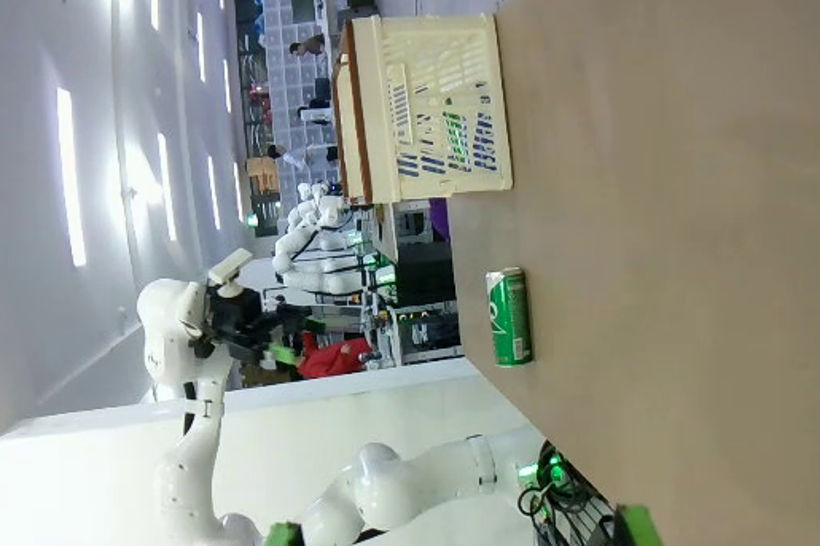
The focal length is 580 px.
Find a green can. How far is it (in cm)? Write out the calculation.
Position in the image: (507, 317)
Edges: (505, 270), (515, 365)
Span in the image = √((515 - 505)² + (365 - 270)²) = 96 px
Physical span ≈ 12.7 cm
Distance from the camera = focal length · physical span / span in the image = 580 · 12.7 / 96 = 76.7 cm
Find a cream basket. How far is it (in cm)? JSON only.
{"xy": [432, 105], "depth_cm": 69.1}
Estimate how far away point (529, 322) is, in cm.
75.8
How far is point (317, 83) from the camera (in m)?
5.256
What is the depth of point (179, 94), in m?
4.137
